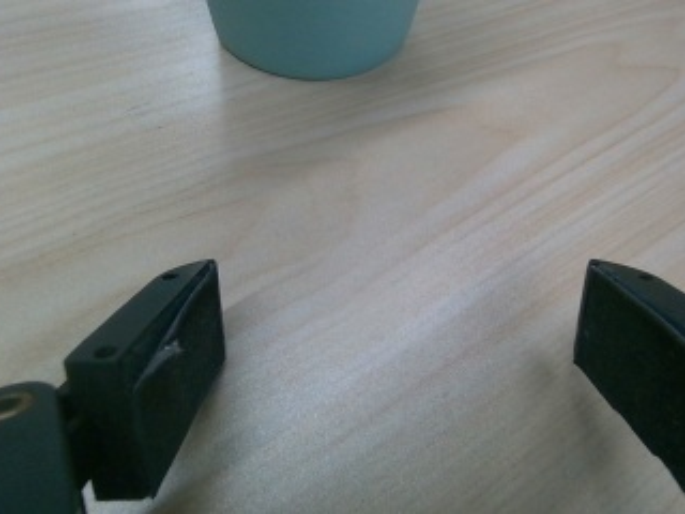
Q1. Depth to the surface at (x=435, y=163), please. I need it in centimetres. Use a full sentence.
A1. In camera coordinates, the surface at (x=435, y=163) has a depth of 13.8 cm.

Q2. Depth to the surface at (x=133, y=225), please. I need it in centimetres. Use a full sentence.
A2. In camera coordinates, the surface at (x=133, y=225) has a depth of 12.1 cm.

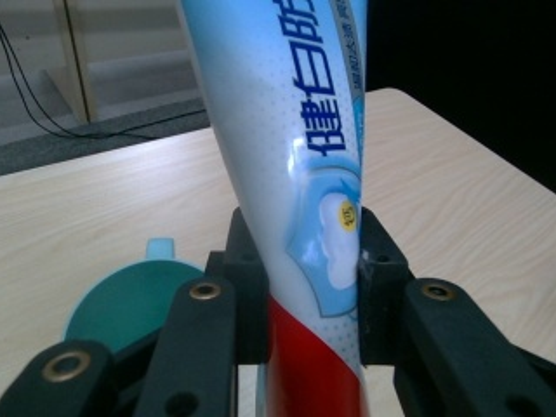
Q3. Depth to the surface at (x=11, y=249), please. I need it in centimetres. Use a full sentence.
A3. In camera coordinates, the surface at (x=11, y=249) has a depth of 30.8 cm.

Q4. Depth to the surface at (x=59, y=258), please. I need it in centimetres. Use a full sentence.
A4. In camera coordinates, the surface at (x=59, y=258) has a depth of 31.1 cm.

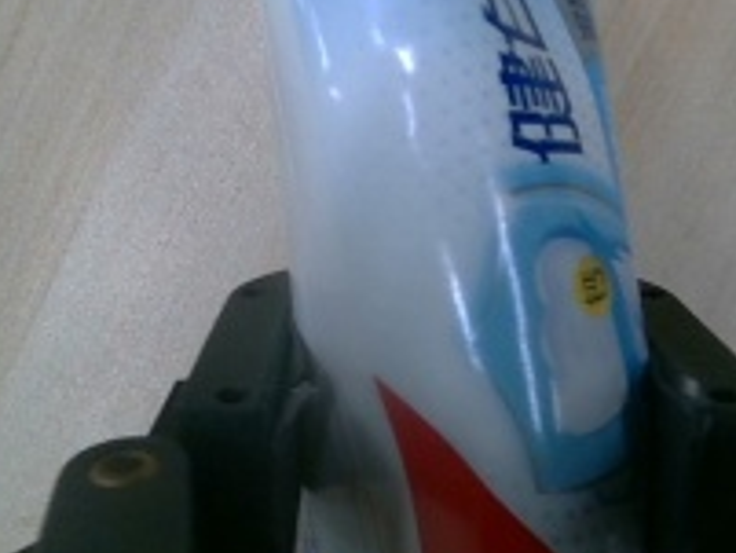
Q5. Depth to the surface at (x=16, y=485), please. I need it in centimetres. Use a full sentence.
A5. In camera coordinates, the surface at (x=16, y=485) has a depth of 11.3 cm.

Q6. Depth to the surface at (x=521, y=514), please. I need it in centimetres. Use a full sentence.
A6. In camera coordinates, the surface at (x=521, y=514) has a depth of 6.9 cm.

